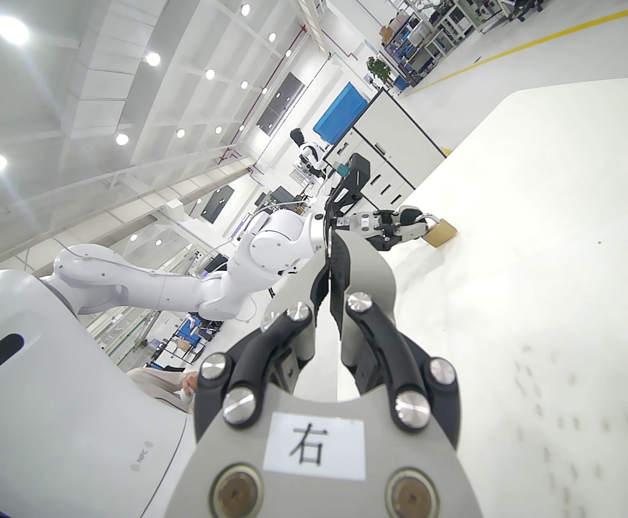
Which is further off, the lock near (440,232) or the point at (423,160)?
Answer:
The point at (423,160).
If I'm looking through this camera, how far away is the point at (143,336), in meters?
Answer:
About 4.552 meters.
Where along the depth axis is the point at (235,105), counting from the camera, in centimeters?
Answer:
About 561.6 centimeters.
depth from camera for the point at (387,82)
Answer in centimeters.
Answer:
About 550.3 centimeters.
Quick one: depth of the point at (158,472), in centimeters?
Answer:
About 29.6 centimeters.
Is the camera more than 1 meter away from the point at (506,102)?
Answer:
No.
